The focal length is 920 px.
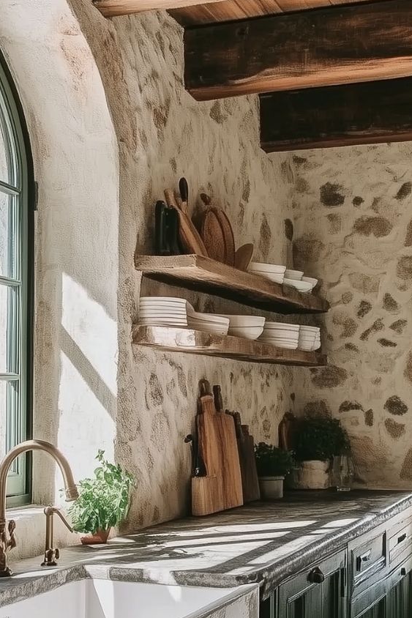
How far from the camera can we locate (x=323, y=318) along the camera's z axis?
4965mm

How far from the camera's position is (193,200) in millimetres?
3806

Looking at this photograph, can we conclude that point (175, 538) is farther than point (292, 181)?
No

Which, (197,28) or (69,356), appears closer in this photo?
(69,356)

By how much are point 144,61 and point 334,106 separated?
54.4 inches

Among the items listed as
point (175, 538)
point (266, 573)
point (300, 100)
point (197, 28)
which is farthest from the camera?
point (300, 100)

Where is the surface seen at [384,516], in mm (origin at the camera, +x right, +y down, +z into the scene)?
(743, 864, 3794)

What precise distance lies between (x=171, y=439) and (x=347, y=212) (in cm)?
195

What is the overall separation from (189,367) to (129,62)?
120cm

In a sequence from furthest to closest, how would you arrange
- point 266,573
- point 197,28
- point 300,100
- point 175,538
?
1. point 300,100
2. point 197,28
3. point 175,538
4. point 266,573

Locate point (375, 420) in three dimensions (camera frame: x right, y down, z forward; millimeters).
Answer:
(881, 584, 4787)

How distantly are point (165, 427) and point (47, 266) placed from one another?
2.51 feet

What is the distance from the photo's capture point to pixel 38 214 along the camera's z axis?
3167mm

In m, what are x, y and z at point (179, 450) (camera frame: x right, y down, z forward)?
(-0.10, 0.56, 3.58)

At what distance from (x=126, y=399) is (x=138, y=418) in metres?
0.13

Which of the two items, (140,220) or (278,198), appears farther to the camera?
(278,198)

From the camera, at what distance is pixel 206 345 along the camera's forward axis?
3.27 m

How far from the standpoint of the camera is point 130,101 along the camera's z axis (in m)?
3.26

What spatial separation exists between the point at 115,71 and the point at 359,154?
81.7 inches

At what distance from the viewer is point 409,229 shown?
15.7 ft

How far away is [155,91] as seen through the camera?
3479 millimetres

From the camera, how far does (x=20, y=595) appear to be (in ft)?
7.15

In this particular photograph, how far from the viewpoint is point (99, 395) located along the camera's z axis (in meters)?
3.06
